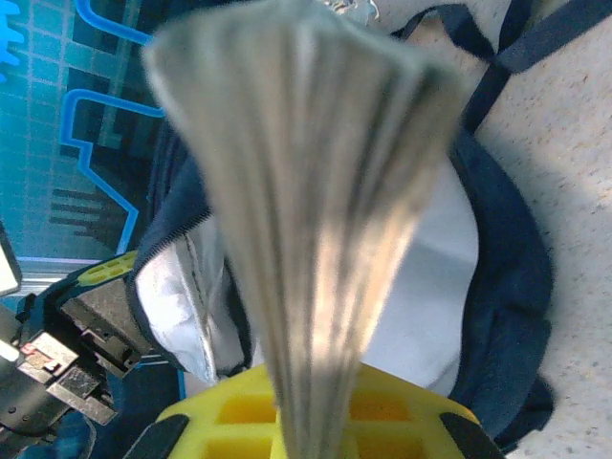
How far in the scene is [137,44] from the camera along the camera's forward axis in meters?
0.519

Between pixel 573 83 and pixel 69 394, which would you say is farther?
pixel 573 83

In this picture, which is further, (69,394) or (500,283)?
(500,283)

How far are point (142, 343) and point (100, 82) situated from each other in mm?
473

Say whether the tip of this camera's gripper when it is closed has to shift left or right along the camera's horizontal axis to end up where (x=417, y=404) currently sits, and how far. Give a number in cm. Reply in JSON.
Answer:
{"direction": "right", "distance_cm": 1.8}

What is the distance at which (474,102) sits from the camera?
0.317 meters

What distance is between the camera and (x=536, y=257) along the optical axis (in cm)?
25.7

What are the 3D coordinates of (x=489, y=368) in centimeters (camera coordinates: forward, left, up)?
(25.0, -12.2, -9.1)

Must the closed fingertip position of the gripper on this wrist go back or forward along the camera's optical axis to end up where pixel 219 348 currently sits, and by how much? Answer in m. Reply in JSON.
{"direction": "forward", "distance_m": 0.135}

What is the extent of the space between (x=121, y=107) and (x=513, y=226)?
0.584 metres

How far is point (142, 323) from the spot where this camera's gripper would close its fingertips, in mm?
164

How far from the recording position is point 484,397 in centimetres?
24.8

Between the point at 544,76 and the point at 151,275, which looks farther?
the point at 544,76

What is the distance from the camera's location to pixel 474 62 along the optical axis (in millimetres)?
322

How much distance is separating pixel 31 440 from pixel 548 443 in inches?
12.71

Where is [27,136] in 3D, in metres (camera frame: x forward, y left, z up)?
(0.590, 0.447, 0.155)

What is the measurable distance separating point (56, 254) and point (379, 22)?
82.6 centimetres

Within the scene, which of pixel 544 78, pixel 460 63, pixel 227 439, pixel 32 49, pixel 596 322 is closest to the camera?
pixel 227 439

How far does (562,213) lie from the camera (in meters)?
0.256

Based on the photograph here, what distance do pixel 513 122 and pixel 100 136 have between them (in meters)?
0.613

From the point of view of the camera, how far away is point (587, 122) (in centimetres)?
24.8

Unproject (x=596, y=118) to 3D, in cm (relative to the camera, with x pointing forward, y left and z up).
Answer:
(24.5, -19.1, 7.6)

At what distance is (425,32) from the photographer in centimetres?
37.0

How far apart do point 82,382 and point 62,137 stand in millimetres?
547

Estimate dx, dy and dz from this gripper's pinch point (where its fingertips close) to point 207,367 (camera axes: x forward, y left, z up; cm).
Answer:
(13.4, 6.2, -4.7)

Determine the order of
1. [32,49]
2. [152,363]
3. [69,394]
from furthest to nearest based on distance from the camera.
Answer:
1. [152,363]
2. [32,49]
3. [69,394]

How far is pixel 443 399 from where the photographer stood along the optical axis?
6.7 cm
